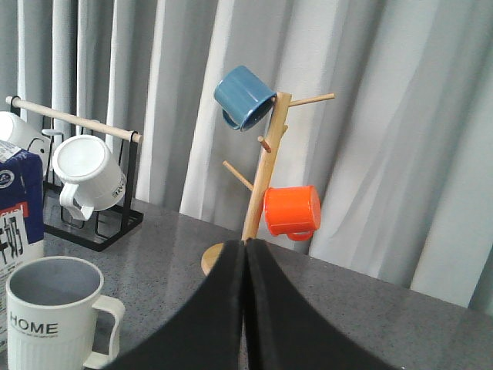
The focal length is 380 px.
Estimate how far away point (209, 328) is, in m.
0.068
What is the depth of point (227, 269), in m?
0.092
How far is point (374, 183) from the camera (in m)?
0.630
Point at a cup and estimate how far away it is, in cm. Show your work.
Location: (243, 96)
Endpoints: (222, 79), (261, 118)
Apparent span = √((261 − 222)² + (118 − 79)²) = 55 px
Real span ≈ 8.3 cm
Depth = focal length × real span / apparent span = 380 × 8.3 / 55 = 57.3 cm
